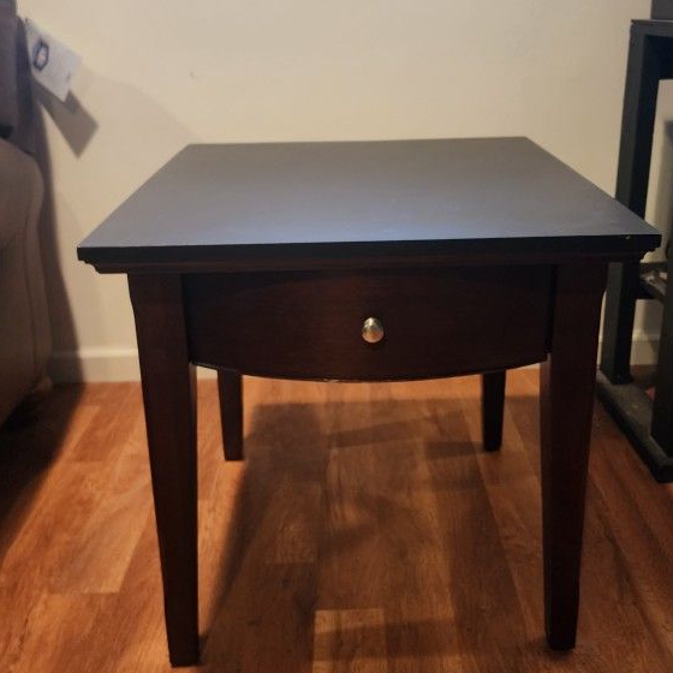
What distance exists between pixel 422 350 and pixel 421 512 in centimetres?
45

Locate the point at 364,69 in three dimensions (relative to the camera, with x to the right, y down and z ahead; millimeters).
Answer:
(48, -451, 1299)

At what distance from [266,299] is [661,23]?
2.51 ft

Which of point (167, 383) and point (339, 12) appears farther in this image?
point (339, 12)

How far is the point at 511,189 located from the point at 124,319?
0.89 m

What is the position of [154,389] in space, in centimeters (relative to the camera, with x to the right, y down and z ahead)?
(-17, 5, 75)

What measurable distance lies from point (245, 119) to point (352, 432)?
1.85 feet

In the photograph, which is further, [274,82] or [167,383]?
[274,82]

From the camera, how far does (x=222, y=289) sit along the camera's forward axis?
710 mm

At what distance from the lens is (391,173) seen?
0.92m

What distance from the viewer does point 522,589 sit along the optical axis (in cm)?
96

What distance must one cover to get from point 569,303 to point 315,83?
757 millimetres

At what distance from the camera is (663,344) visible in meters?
1.13

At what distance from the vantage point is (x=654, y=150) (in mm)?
1359

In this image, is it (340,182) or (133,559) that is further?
(133,559)

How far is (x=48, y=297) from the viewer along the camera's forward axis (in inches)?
57.8

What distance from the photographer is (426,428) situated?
1313mm

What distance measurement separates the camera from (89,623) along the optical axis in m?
0.94

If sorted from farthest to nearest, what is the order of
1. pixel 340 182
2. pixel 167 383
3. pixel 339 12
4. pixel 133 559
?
1. pixel 339 12
2. pixel 133 559
3. pixel 340 182
4. pixel 167 383

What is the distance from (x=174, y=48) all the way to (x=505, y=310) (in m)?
0.84

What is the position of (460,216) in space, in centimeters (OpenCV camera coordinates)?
(12, -11, 73)

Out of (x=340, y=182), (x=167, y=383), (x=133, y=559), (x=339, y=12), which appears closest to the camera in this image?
(x=167, y=383)

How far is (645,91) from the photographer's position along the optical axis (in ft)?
3.86
